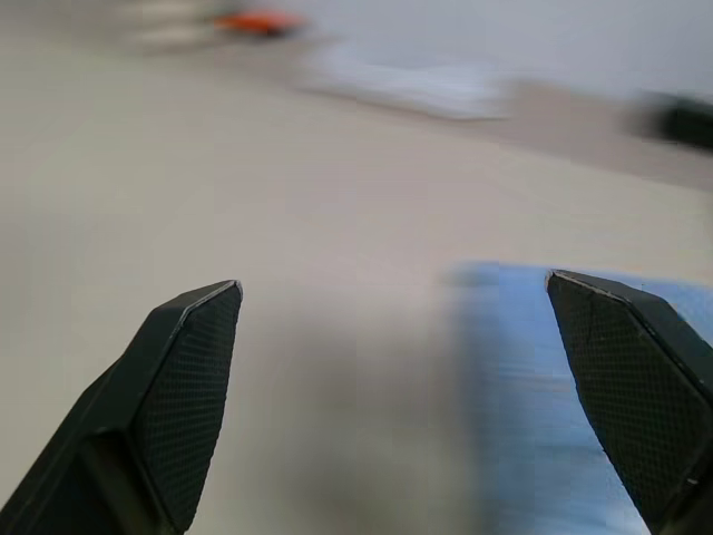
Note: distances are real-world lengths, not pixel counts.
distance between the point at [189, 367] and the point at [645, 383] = 73mm.
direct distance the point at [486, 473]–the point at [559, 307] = 86mm.
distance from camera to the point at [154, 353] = 65mm.
